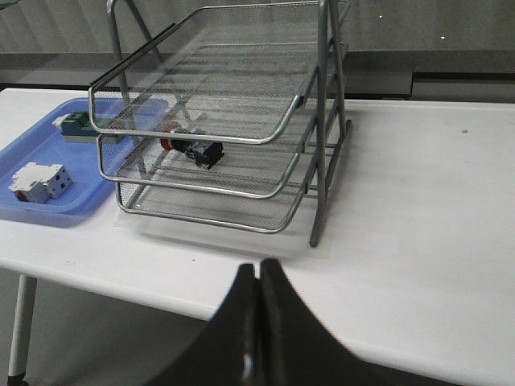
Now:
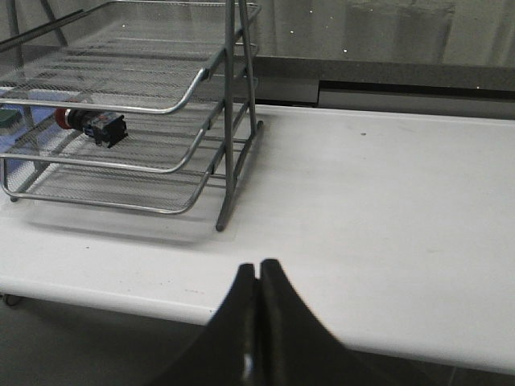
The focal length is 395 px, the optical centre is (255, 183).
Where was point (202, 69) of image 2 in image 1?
[296, 96]
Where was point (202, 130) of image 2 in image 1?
[296, 155]
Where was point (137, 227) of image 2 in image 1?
[234, 240]
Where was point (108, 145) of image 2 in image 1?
[207, 167]
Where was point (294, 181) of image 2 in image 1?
[389, 190]
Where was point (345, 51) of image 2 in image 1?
[443, 37]
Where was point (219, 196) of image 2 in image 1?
[311, 208]
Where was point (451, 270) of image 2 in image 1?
out of view
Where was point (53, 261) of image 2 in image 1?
[164, 273]
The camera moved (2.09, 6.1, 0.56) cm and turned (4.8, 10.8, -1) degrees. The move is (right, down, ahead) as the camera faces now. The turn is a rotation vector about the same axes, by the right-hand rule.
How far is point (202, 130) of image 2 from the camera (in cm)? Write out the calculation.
In image 1: (296, 155)
Lens distortion: small
With the camera's turn undone = (296, 155) rotated by (-4.8, -10.8, 1) degrees = (221, 188)
Disparity in y = 188 - 130 = 58 px
Pixels from centre = 188 - 183 = 5 px
Depth = (focal length * move down - pixels from centre * move ahead) / disparity = (395 * 6.1 - 5 * 0.56) / 58 = (2409.5 - 2.8) / 58 = 2406.7 / 58 = 41.5 cm
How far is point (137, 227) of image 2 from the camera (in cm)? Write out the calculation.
In image 1: (234, 240)
Lens distortion: small
With the camera's turn undone = (234, 240) rotated by (-4.8, -10.8, 1) degrees = (155, 275)
Disparity in y = 275 - 227 = 48 px
Pixels from centre = 275 - 183 = 92 px
Depth = (focal length * move down - pixels from centre * move ahead) / disparity = (395 * 6.1 - 92 * 0.56) / 48 = (2409.5 - 51.52) / 48 = 2357.98 / 48 = 49.1 cm
